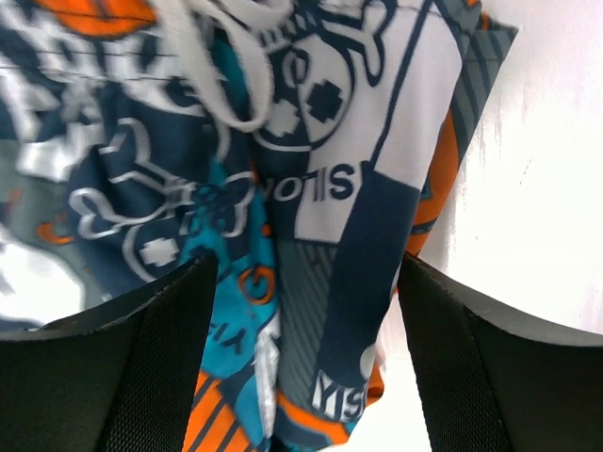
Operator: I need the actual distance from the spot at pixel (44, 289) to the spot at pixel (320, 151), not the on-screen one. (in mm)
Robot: Just about 157 mm.
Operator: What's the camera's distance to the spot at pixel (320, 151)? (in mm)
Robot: Depth: 154 mm.
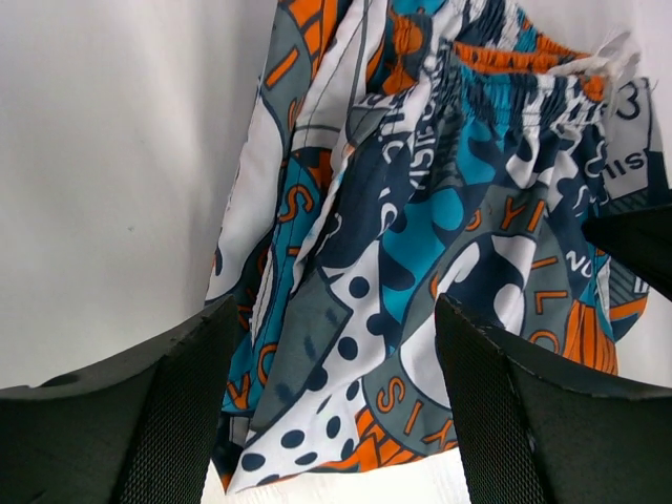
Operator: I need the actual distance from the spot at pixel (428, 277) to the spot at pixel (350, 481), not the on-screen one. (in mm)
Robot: Just about 143 mm.
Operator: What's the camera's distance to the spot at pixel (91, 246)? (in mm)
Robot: Depth: 171 mm.
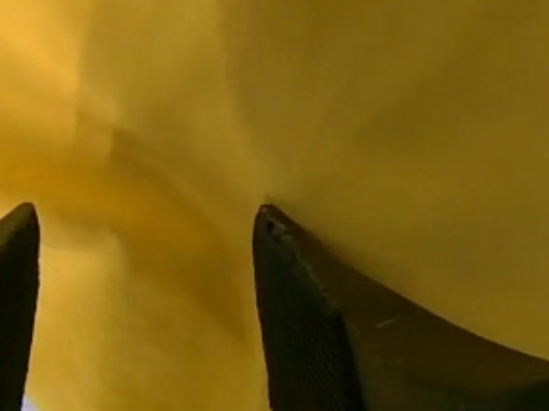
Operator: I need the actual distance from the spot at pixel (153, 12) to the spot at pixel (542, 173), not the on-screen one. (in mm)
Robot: Just about 74 mm.
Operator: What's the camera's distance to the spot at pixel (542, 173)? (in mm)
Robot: Depth: 133 mm.
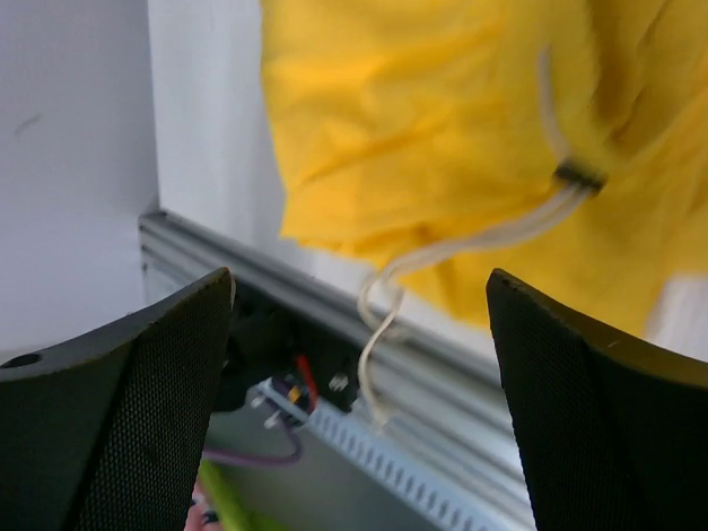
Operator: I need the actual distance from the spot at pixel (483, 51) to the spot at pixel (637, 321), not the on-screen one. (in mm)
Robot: Just about 154 mm.
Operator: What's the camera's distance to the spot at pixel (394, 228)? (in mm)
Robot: Depth: 283 mm.
